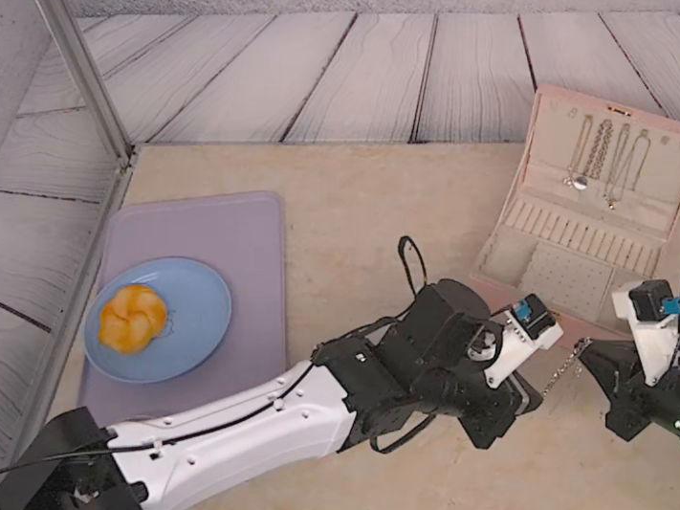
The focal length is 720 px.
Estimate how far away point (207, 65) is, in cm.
114.7
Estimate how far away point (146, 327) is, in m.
0.972
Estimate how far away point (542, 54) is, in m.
1.135
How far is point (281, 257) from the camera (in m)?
1.066
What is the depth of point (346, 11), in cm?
107.8
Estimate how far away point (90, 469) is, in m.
0.472
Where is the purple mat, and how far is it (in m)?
(251, 255), 1.077 m
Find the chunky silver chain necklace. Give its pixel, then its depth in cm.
(596, 161), 100.9 cm
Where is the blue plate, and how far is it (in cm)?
(198, 298), 102.6 cm
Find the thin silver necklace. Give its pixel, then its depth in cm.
(645, 143), 96.1 cm
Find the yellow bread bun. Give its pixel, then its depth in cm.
(131, 321), 97.8 cm
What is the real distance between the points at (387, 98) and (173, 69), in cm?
34.6
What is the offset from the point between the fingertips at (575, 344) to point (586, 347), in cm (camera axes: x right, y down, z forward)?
0.8, -0.1, -1.8
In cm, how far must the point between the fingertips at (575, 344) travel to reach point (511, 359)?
9.3
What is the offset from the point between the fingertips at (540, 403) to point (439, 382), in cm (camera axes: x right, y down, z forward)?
-11.1, -5.1, -11.1
